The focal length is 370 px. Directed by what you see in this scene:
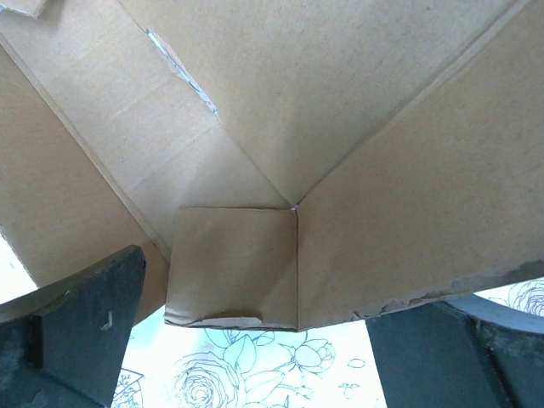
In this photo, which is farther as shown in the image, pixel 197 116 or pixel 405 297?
pixel 197 116

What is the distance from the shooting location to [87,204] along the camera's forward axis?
152 millimetres

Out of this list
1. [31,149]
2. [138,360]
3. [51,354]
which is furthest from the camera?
[138,360]

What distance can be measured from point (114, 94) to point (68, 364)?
5.07 inches

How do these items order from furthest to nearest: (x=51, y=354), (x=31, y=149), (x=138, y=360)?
(x=138, y=360) > (x=31, y=149) > (x=51, y=354)

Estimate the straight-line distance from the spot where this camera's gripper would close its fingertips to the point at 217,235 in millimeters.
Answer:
20

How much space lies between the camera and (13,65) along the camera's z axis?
0.17m

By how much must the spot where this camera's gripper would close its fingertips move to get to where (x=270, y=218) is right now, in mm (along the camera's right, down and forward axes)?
(9, -14, 15)

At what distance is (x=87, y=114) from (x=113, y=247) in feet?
0.23

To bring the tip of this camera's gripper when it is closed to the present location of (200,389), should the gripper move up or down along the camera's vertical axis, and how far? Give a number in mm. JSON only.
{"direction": "down", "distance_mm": 68}

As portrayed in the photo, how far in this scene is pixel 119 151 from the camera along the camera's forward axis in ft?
0.56

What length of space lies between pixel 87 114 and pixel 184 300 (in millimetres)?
101

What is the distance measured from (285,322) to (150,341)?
2.77 inches

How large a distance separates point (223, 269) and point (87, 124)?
97 millimetres

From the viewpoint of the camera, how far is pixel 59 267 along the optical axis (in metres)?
0.13

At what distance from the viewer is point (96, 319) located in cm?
10.1

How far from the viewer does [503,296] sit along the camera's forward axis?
187 millimetres

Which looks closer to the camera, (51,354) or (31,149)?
(51,354)

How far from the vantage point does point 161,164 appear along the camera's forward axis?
0.17 m

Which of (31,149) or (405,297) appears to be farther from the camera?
(31,149)

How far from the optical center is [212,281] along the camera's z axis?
15.3 centimetres

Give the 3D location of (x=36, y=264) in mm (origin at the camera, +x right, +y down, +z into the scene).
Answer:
(-83, 21, 123)

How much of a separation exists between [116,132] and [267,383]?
140mm

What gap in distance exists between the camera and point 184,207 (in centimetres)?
16.7

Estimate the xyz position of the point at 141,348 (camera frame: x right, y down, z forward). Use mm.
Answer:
(-62, 69, 170)

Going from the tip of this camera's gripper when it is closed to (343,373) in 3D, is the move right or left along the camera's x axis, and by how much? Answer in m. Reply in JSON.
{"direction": "right", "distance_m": 0.044}

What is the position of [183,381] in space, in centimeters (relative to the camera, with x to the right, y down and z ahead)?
(-4.2, 8.4, 17.0)
